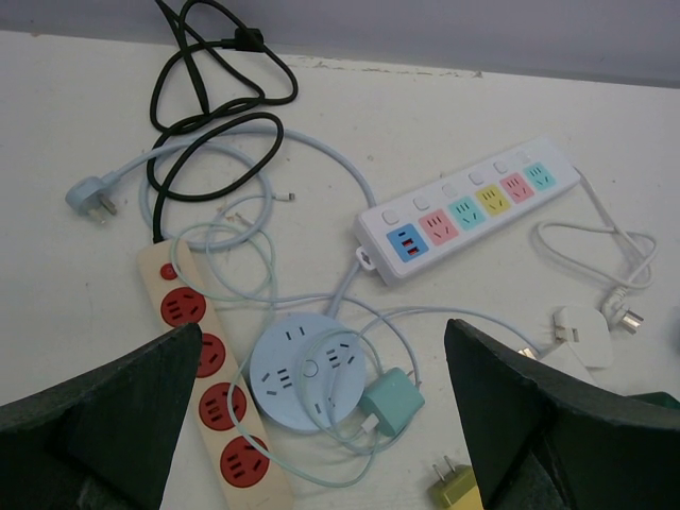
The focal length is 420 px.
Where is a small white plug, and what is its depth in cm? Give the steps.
Location: (581, 328)
Edges: (556, 337), (610, 337)
Apparent size = 610 − 556 = 54 px
Real size ≈ 6.0 cm
Distance from the camera = focal length × real size / apparent size = 420 × 6.0 / 54 = 46.7 cm
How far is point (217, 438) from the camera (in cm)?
31.8
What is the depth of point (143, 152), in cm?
43.5
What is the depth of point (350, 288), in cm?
42.1
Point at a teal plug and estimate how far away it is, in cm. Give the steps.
Location: (393, 397)
Edges: (374, 381), (409, 422)
Apparent size = √((409 − 374)² + (422 − 381)²) = 54 px
Real size ≈ 4.4 cm
Distance from the camera = focal length × real size / apparent size = 420 × 4.4 / 54 = 34.2 cm
